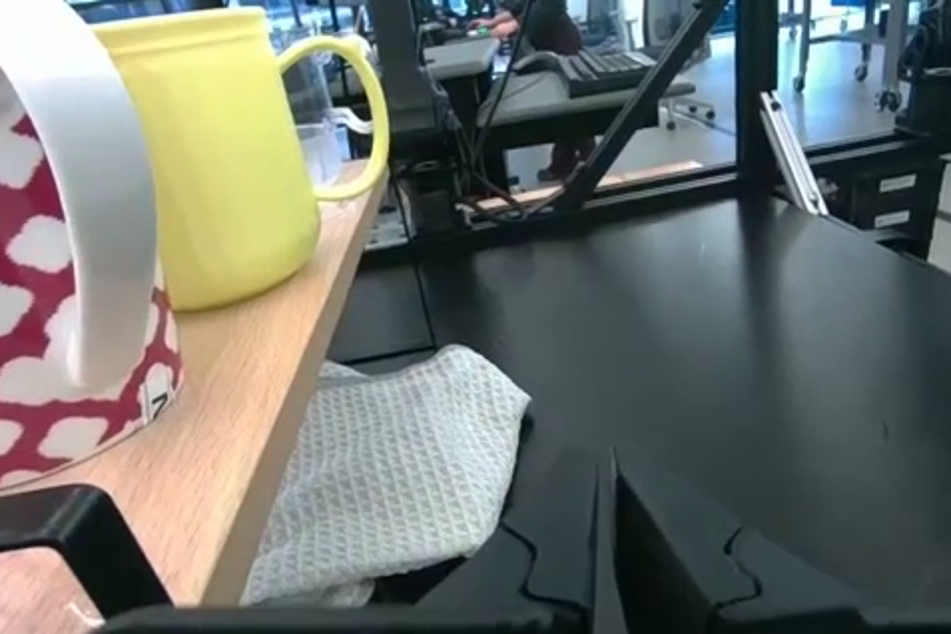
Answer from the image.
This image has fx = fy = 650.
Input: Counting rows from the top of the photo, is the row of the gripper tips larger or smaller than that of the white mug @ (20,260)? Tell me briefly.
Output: The row number is larger for the gripper tips.
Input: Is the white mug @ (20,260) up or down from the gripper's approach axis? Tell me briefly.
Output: Go up.
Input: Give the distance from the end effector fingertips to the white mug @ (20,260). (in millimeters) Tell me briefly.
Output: 121 mm from the fingertips.
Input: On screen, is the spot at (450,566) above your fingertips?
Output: No.
